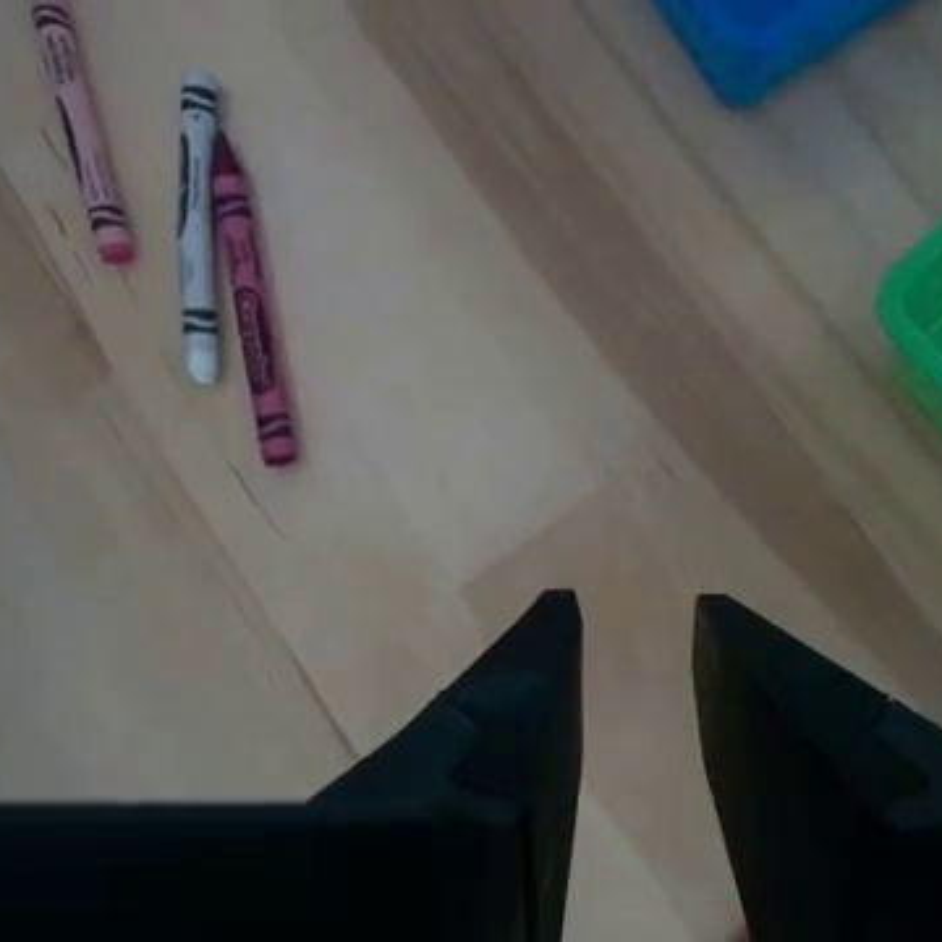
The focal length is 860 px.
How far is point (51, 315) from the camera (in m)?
0.237
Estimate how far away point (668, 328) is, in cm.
21.8
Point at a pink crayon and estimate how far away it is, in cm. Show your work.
Position in the image: (234, 210)
Opposite edges: (218, 134), (281, 463)
Apparent size = sqrt((281 - 218)**2 + (463 - 134)**2) = 335 px
Physical size ~ 9.2 cm
Distance = focal length * physical size / apparent size = 860 * 9.2 / 335 = 23.6 cm
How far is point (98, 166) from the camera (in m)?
0.231
